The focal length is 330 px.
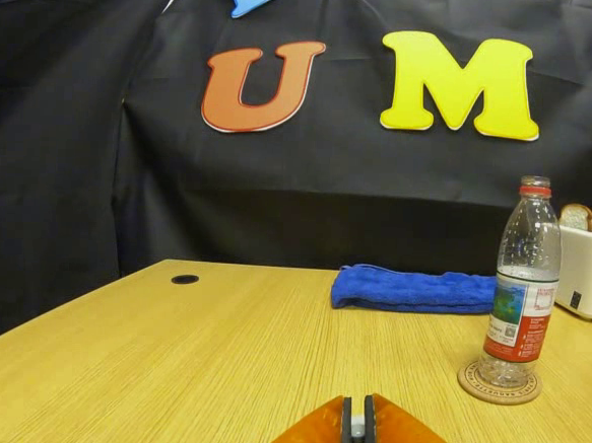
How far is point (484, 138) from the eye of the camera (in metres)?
0.561

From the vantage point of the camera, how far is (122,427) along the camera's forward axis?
17.0 cm

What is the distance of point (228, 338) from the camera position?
344 millimetres

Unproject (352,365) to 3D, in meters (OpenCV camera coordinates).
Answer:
(0.051, 0.158, 0.282)

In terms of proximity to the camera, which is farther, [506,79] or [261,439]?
[506,79]

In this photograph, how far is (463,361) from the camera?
0.271 m

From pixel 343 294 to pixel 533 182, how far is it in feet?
1.049

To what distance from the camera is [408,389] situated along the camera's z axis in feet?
0.756

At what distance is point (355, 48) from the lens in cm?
66.3

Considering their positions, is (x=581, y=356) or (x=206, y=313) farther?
(x=206, y=313)

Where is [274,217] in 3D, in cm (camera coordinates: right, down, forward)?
(-4.5, -1.1, 68.5)

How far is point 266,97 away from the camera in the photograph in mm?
712

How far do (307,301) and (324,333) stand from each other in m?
0.112

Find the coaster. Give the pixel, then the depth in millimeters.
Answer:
[499,383], 212 millimeters

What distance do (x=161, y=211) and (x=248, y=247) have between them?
26.1cm

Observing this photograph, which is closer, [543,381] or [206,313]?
[543,381]

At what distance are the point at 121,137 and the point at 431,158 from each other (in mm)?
776

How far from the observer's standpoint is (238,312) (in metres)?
0.423
